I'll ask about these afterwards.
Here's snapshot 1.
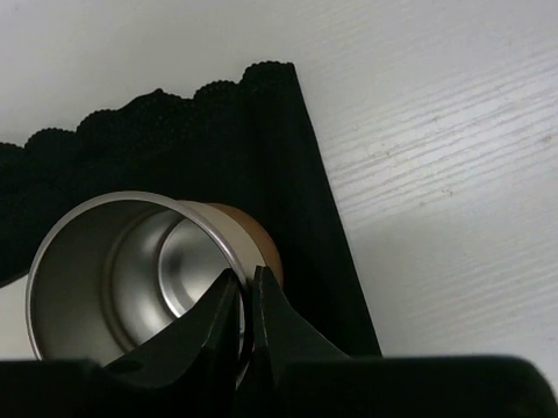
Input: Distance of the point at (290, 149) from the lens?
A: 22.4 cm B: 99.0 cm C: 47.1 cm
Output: A
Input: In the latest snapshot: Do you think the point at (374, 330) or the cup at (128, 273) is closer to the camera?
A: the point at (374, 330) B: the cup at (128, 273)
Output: B
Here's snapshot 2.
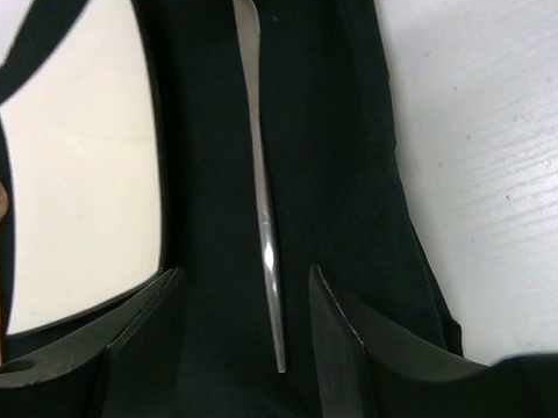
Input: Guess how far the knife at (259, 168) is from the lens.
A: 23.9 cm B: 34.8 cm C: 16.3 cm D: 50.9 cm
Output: A
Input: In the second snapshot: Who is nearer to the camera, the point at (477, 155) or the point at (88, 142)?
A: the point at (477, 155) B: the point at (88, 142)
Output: A
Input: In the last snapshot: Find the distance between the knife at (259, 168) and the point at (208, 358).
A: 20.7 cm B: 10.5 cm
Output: B
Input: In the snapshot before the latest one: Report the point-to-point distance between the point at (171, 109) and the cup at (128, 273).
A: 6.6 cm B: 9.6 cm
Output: B
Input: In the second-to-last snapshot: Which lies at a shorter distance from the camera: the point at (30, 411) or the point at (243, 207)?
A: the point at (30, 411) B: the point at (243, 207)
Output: A
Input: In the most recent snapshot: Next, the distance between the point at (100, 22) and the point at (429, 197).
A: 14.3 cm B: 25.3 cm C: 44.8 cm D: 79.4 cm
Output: B
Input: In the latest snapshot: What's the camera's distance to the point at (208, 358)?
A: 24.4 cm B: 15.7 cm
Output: A
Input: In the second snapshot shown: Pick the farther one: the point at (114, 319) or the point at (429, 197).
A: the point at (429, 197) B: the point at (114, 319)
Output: A
